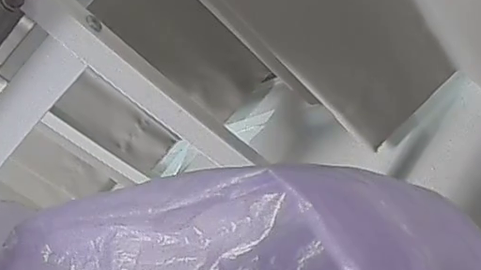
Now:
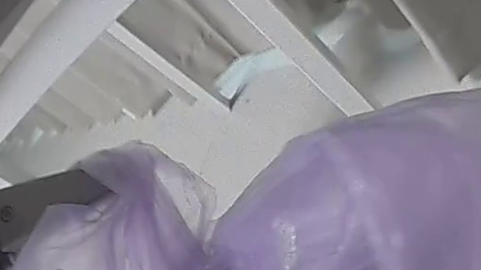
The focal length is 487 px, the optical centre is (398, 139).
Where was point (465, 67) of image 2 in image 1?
[379, 135]
